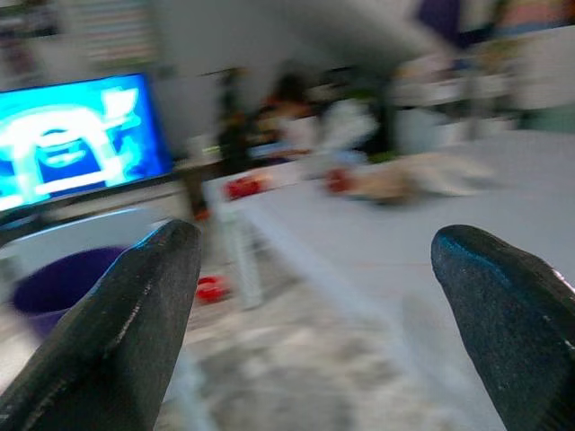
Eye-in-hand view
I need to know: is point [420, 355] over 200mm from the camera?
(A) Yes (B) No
(A)
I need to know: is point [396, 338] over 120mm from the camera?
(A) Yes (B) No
(A)
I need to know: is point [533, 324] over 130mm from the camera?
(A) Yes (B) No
(B)
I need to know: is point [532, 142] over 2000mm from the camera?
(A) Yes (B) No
(B)
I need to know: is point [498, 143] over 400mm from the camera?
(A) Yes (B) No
(A)
